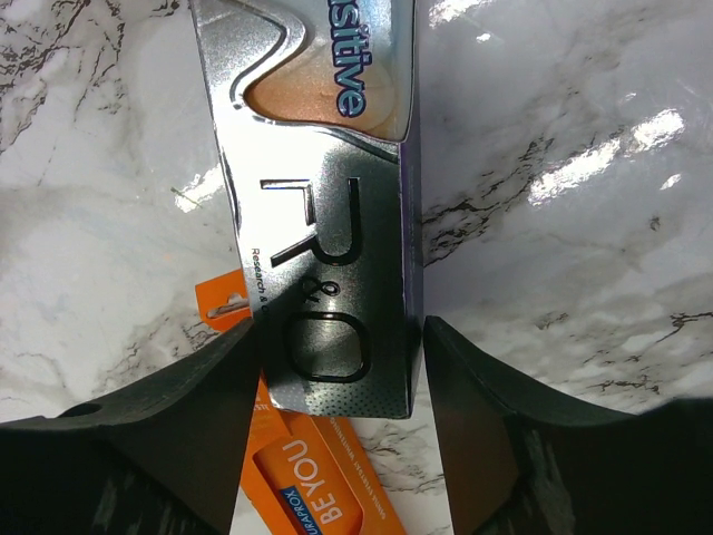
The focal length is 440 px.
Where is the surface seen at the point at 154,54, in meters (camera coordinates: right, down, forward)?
(-0.068, -0.071, 0.143)

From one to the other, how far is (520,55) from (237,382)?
119 mm

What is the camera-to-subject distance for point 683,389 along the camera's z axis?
0.153 meters

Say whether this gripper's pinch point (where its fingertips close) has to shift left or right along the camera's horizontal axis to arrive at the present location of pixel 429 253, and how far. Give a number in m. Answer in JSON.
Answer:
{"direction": "right", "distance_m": 0.030}

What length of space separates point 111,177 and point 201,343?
77 millimetres

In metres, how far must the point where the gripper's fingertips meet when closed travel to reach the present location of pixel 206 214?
0.067

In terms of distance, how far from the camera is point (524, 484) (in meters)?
0.060

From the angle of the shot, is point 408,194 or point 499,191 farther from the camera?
point 499,191

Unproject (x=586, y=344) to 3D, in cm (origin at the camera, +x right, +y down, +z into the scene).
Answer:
(8.0, 2.7, 15.4)

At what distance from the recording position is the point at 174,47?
14.1cm

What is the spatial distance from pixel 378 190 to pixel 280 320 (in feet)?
0.156

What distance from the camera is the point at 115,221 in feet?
0.573

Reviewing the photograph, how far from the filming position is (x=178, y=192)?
0.163 m

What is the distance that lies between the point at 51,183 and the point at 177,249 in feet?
0.188

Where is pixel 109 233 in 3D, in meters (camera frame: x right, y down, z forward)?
(-0.102, -0.015, 0.178)

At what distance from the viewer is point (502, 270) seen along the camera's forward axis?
14.9cm

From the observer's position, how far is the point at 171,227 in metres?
0.170

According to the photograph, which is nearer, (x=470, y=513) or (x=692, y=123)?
(x=470, y=513)

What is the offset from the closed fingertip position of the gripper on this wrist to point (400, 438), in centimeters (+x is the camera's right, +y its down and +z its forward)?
(2.4, 5.4, 4.1)

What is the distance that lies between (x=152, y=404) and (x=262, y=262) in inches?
1.96

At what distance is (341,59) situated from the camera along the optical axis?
0.096 metres

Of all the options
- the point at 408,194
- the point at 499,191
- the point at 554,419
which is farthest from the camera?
the point at 499,191

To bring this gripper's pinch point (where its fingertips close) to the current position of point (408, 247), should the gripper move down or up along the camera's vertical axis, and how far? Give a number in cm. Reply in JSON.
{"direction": "up", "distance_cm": 2.5}

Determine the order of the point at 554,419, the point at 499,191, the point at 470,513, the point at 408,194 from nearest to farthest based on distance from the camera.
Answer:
the point at 554,419 → the point at 470,513 → the point at 408,194 → the point at 499,191

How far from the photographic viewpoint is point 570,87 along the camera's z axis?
0.122m

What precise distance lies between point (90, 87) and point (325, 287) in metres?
0.115
